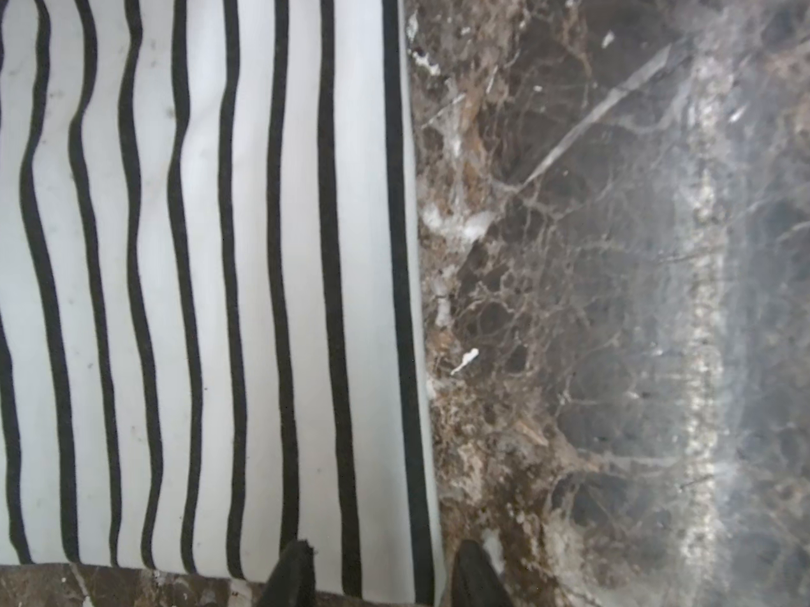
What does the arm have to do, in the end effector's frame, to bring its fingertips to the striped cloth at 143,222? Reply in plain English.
Measured from the fingertips in the end effector's frame, the striped cloth at 143,222 lies 8.0cm to the left, 5.0cm up and 7.9cm forward.
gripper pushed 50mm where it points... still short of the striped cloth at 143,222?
yes
